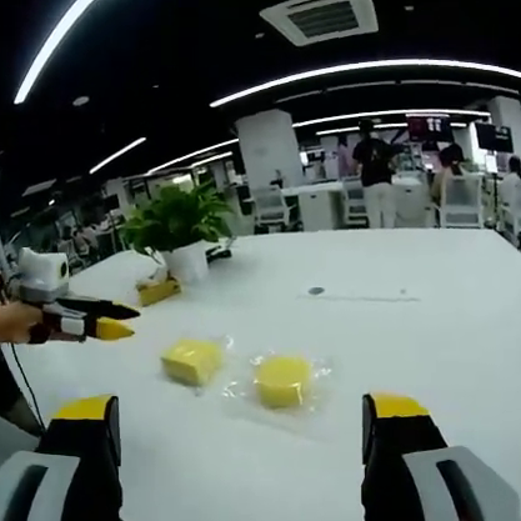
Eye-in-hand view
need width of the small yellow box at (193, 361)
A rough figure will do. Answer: 4 in.
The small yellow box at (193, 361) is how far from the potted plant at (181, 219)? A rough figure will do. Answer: 20 in.
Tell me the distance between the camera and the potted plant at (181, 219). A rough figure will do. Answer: 31 in.
